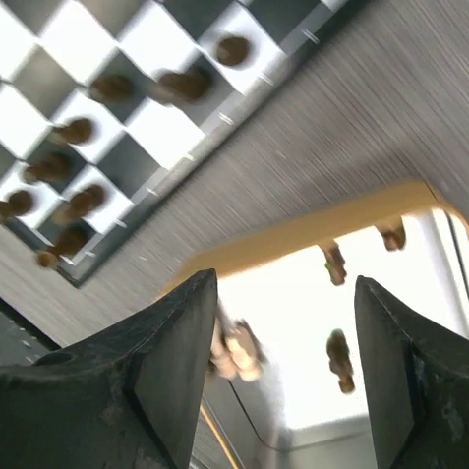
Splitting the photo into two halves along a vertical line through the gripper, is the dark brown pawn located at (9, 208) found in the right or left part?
left

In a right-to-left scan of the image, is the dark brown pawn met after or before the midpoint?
after

